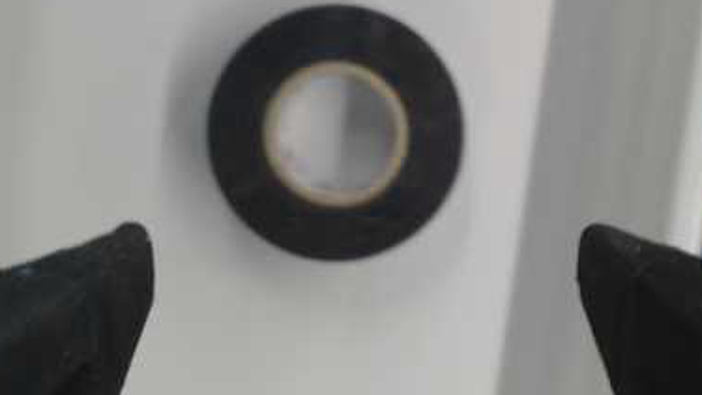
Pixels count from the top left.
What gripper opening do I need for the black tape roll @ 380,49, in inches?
Something like 2.6 in.
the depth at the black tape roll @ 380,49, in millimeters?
Maybe 304 mm.
